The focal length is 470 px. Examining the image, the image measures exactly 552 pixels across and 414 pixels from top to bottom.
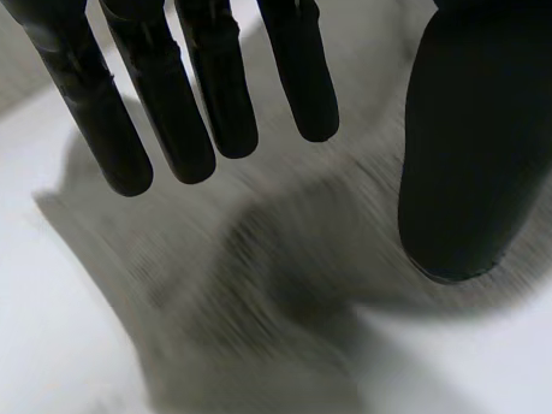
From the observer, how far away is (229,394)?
7.82 inches

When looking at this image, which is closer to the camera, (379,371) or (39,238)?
(379,371)

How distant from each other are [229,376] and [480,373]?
102mm

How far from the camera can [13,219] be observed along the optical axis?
405 millimetres

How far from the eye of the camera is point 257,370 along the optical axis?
0.202 metres

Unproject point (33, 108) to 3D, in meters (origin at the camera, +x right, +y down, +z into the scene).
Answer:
(-0.321, -0.129, 0.626)

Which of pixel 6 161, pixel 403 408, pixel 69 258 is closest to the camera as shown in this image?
pixel 403 408

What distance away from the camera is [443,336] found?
7.25 inches

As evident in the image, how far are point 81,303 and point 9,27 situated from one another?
1.673 feet

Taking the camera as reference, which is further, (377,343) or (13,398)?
(13,398)

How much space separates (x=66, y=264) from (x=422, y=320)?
0.785 feet

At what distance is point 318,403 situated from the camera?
18.3cm

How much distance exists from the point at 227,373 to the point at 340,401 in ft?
0.174

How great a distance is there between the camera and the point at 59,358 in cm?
25.3

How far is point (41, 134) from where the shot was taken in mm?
541

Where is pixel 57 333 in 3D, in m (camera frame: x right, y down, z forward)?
(-0.125, 0.072, 0.268)

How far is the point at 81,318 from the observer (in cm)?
27.0
